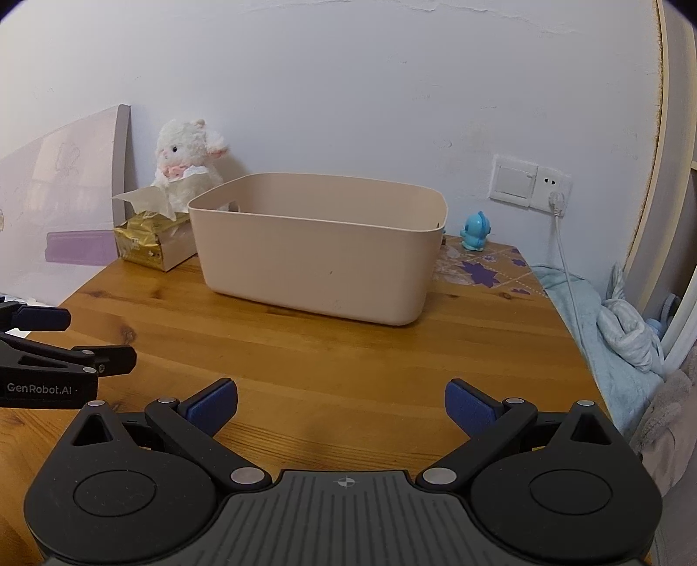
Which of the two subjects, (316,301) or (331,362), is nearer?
(331,362)

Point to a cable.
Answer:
(566, 270)

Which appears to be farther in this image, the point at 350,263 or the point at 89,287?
the point at 89,287

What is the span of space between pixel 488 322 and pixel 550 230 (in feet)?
1.18

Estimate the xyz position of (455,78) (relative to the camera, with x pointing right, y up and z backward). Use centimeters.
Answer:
(19.4, 40.2, -44.5)

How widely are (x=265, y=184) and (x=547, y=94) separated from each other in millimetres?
541

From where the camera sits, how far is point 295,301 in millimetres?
354

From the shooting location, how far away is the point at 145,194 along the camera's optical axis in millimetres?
406

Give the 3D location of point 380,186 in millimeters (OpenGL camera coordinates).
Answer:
(52, 177, -450)

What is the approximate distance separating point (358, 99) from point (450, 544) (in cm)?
61.3

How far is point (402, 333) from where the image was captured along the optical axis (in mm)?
349

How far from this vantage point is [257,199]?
0.49 metres

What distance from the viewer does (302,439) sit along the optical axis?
235 millimetres

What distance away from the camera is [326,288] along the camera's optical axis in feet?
1.09

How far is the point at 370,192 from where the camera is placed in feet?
1.51

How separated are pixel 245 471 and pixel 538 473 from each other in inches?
2.40

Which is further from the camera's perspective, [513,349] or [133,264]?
[133,264]

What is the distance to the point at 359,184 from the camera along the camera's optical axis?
457 millimetres
